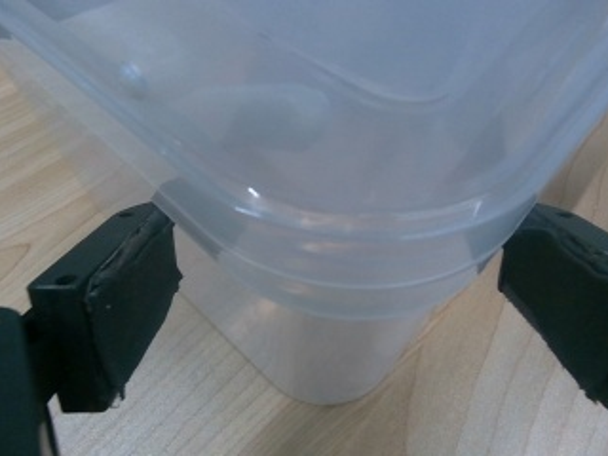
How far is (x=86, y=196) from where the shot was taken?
0.664 feet

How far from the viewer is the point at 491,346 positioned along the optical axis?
158 millimetres

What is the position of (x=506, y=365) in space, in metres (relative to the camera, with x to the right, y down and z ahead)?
(0.077, 0.052, 0.154)

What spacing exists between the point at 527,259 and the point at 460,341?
8.4 cm

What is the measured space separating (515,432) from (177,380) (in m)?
0.12

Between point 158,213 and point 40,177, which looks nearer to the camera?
point 158,213

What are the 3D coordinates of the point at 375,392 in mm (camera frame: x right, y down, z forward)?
(26, 59, 148)

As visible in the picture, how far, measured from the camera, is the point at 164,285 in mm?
87

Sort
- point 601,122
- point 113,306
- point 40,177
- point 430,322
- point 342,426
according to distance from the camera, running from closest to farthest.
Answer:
point 113,306
point 342,426
point 430,322
point 40,177
point 601,122

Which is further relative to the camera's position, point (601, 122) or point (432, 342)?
point (601, 122)

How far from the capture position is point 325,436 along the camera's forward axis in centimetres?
13.9

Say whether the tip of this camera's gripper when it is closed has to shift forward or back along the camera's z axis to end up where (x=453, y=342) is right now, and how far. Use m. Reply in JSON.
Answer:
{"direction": "forward", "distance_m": 0.047}

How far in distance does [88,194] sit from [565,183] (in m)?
0.24

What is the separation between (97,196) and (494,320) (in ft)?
0.60

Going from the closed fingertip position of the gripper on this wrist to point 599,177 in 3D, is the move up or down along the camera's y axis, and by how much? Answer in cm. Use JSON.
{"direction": "up", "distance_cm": 2.8}

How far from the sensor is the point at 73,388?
0.228ft

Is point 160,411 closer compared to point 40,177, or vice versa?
point 160,411

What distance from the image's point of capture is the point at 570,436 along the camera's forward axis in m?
0.14

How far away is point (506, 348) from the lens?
0.16 m

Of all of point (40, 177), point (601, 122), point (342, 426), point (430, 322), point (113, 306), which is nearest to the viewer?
point (113, 306)

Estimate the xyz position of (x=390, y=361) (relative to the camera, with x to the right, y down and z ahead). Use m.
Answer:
(0.030, 0.046, 0.140)

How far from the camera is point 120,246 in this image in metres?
0.08

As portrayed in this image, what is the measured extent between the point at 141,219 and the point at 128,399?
0.296ft

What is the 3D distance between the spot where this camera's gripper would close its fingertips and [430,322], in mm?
74

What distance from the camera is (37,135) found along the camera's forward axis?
0.756ft

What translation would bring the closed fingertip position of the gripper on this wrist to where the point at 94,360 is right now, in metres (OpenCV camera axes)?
(-0.046, 0.020, -0.044)
